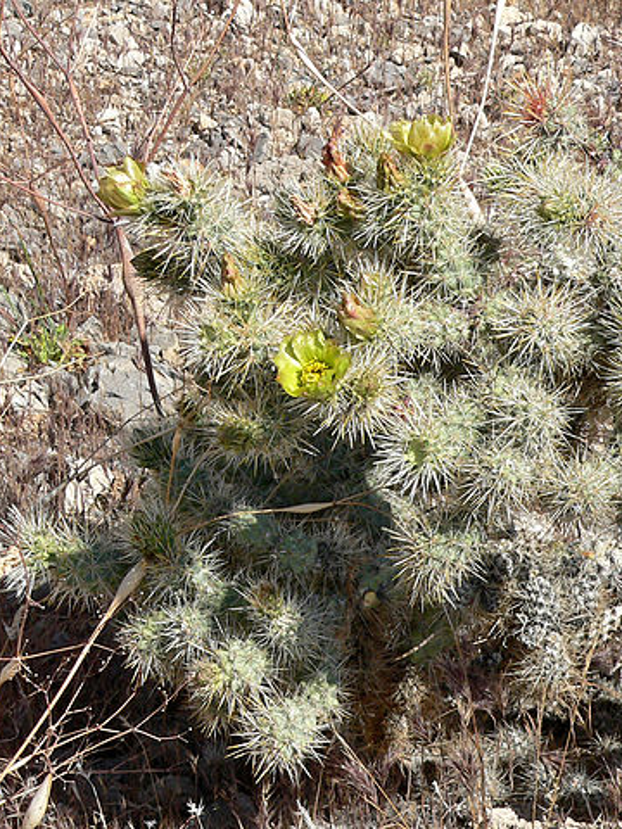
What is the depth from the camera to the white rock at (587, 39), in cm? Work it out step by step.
Edges: (584, 22), (584, 56)
True span across the line of sight ≈ 23.8 cm
Apparent span = 56 − 22 = 34 px
Focal length ≈ 1030 px
Depth = focal length × true span / apparent span = 1030 × 23.8 / 34 = 721.0 cm
